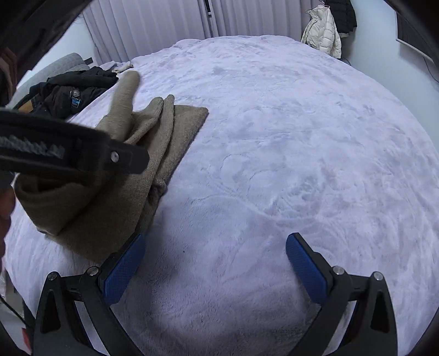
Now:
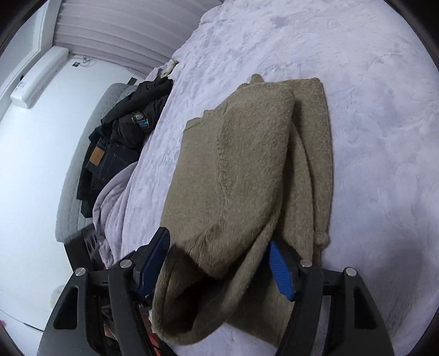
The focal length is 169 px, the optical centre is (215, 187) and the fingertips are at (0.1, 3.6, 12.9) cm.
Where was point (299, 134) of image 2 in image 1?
[172, 129]
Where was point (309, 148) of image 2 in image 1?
[175, 139]
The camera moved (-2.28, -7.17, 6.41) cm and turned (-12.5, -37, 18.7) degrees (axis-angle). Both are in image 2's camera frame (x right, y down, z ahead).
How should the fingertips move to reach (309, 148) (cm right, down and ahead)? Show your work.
In image 1: (175, 139)
Lens distortion: noticeable, but triangulation still works here
Corrected for the turn = (175, 139) rotated by (12.5, 37, -18.7) degrees = (266, 91)
Parallax in y = 91 - 148 = -57 px
Pixels from centre = 91 - 187 = -96 px
Depth = (focal length × move down - pixels from centre × move ahead) / parallax = (169 × (-7.17) - (-96) × 6.41) / (-57) = (-1211.73 - (-615.36)) / (-57) = -596.37 / (-57) = 10.5 cm
Right of the camera ≈ 6.8 cm
Down from the camera ≈ -2.7 cm
Offset = (right, down, depth) - fingertips = (6.8, -2.7, 10.5) - (0.1, 3.6, 12.9) = (6.7, -6.3, -2.4) cm
Is that point where the fingertips would close? no
